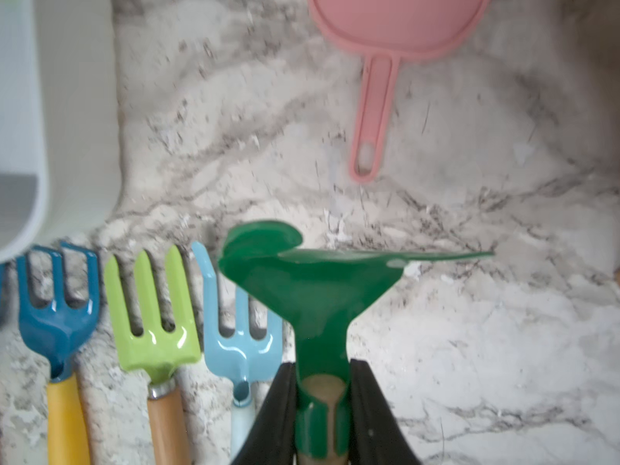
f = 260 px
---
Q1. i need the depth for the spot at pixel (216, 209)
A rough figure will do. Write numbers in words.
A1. eight inches

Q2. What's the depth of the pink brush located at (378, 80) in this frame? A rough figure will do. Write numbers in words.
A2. seven inches

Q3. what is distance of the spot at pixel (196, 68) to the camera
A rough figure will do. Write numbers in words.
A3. eight inches

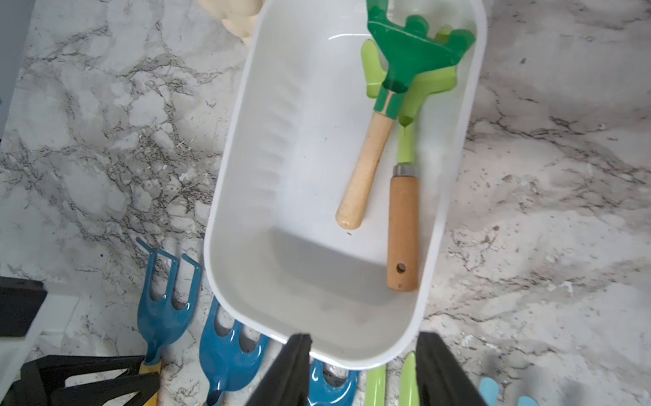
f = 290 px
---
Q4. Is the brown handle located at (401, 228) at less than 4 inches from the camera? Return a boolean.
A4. false

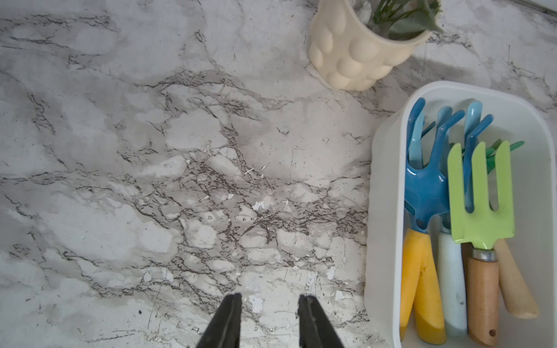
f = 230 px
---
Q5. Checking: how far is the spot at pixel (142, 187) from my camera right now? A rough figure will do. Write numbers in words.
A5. eight inches

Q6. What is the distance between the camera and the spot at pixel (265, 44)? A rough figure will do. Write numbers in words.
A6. ten inches

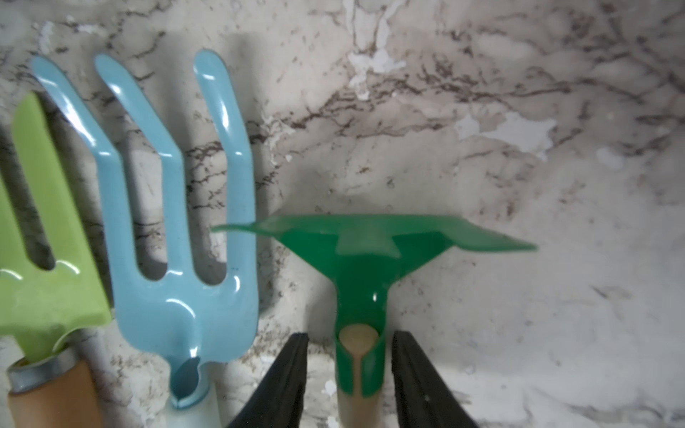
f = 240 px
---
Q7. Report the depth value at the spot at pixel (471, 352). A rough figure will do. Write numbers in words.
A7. four inches

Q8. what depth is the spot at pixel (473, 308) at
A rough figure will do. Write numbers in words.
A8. four inches

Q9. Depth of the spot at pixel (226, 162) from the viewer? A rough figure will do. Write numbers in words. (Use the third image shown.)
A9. nine inches

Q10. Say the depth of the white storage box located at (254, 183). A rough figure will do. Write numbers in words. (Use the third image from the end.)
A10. ten inches

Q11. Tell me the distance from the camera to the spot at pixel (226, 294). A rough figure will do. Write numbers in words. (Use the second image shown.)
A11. nine inches

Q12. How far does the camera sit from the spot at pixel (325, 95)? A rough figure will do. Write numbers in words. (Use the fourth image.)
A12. three inches

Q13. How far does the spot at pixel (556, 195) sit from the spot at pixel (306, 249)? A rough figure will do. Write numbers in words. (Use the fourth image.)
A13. four inches

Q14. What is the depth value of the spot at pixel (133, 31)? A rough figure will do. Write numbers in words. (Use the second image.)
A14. fourteen inches

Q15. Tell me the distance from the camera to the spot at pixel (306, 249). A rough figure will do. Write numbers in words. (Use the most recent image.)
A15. three inches

